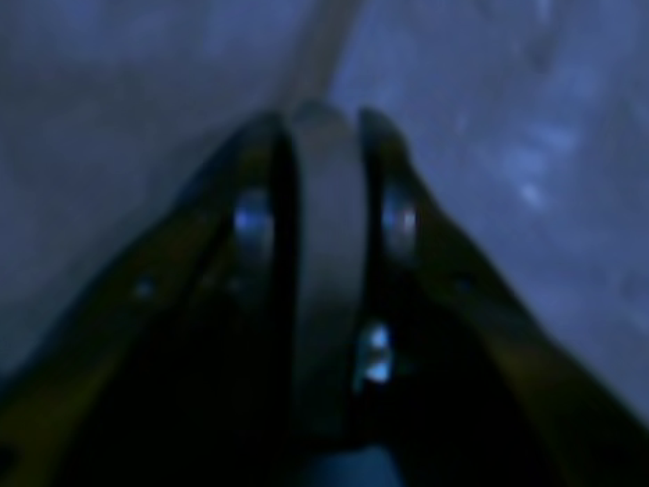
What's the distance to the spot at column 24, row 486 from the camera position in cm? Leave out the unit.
6.1
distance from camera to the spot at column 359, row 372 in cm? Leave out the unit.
9.8
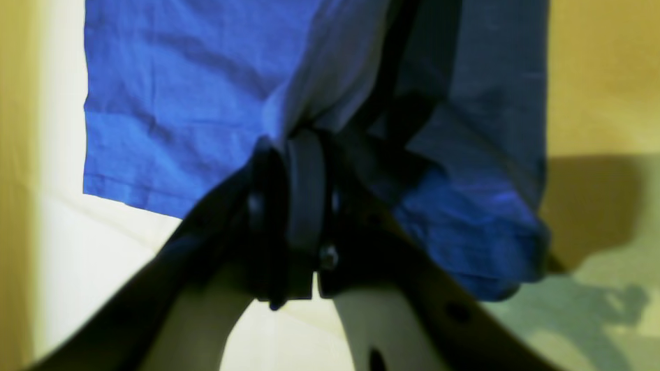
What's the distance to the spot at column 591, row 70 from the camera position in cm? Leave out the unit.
13.9
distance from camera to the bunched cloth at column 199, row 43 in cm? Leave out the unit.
22.0
